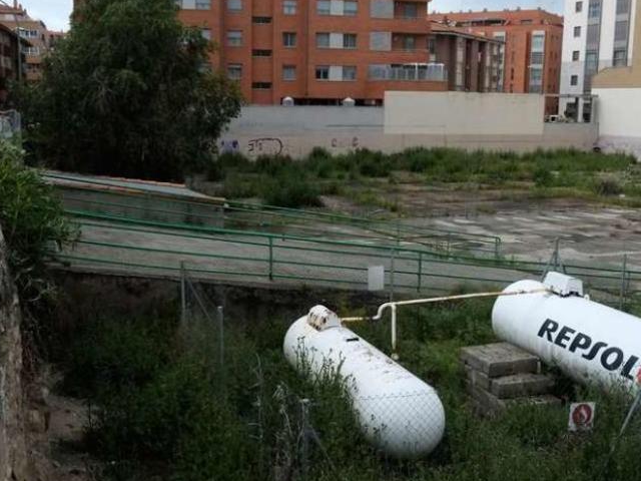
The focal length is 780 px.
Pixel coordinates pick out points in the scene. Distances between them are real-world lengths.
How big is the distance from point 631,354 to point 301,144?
38447mm

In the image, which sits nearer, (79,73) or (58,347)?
(58,347)

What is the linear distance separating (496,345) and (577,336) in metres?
1.19

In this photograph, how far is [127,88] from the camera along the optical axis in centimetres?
2410

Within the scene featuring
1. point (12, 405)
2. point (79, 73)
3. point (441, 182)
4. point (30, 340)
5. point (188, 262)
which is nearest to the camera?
point (12, 405)

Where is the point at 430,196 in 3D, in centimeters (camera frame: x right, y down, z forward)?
(440, -175, 3133)

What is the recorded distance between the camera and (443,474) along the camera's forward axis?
661 centimetres

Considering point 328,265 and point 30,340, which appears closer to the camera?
point 30,340

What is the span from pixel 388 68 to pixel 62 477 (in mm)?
51643

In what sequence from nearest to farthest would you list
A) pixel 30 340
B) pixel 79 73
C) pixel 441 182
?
pixel 30 340 < pixel 79 73 < pixel 441 182

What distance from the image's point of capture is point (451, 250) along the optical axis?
1881cm

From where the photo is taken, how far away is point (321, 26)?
55.7m

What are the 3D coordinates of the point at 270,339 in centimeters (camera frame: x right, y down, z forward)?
(-70, 139, 1104)

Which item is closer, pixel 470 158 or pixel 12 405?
pixel 12 405

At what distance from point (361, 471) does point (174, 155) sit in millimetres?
20427

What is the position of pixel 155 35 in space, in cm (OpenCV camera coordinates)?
(-522, -649, 2486)

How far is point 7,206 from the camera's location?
832 centimetres

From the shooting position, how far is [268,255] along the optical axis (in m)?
13.9

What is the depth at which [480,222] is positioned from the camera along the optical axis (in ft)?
82.6

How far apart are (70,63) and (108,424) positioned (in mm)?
19864

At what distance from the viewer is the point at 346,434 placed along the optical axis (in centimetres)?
696

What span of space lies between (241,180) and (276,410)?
25.4 meters

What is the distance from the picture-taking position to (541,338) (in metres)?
9.31
